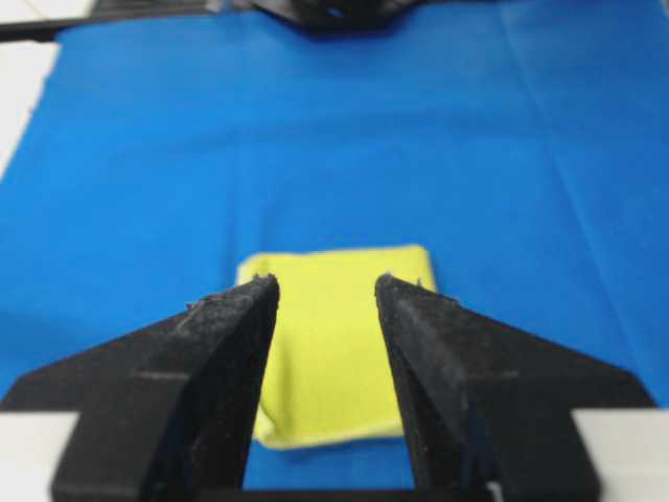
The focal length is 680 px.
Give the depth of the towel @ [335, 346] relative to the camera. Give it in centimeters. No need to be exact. 46 cm
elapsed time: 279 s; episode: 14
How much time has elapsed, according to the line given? The elapsed time is 279 s.
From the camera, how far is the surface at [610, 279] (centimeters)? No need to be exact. 51 cm
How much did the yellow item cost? I can't tell its price from the photo.
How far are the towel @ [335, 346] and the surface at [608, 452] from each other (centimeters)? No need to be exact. 39 cm
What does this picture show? A yellow cloth lies on a blue surface, with the two dark fingers of a gripper in the foreground.
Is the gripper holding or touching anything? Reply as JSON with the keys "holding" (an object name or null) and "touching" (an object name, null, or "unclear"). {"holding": null, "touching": "unclear"}
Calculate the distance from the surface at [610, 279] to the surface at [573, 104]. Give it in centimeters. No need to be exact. 22 cm
